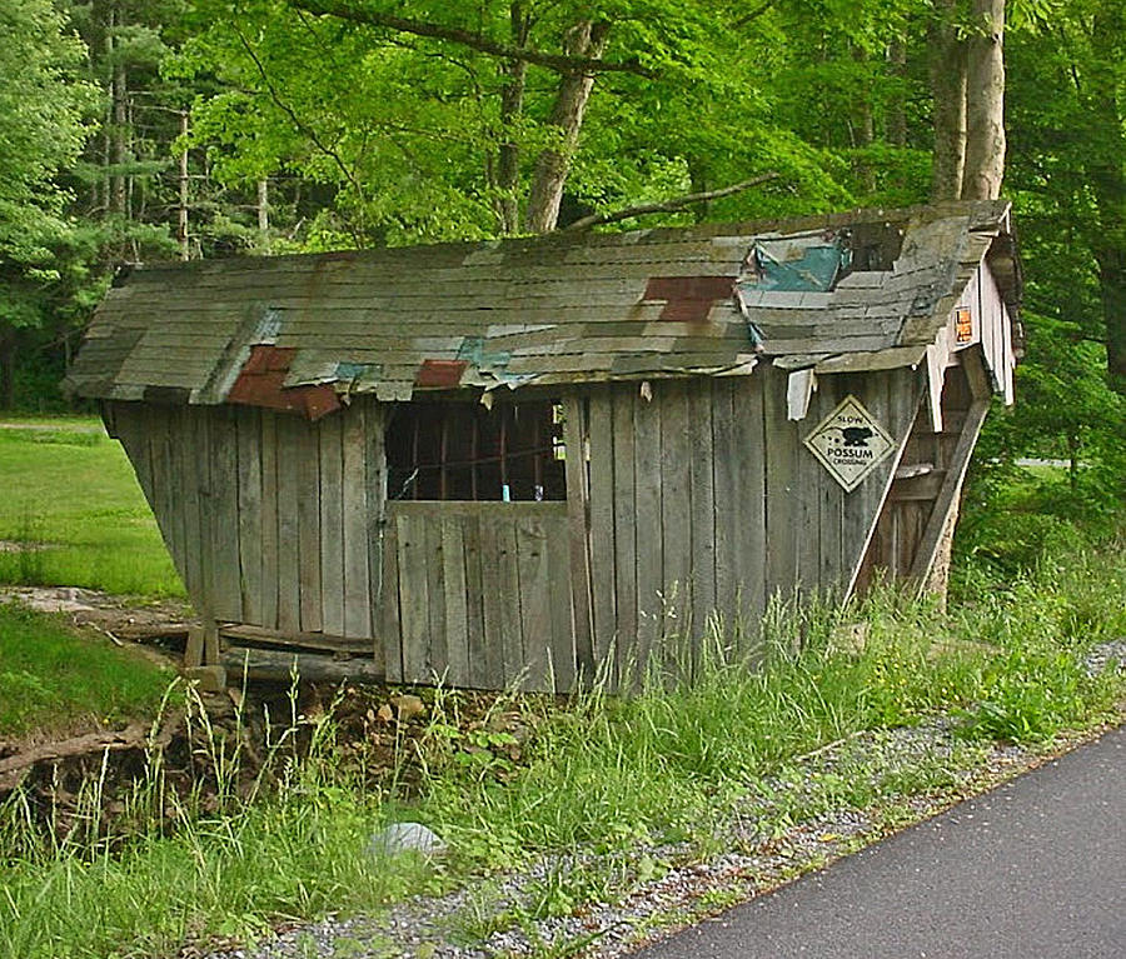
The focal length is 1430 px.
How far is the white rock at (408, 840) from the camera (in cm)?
529.7
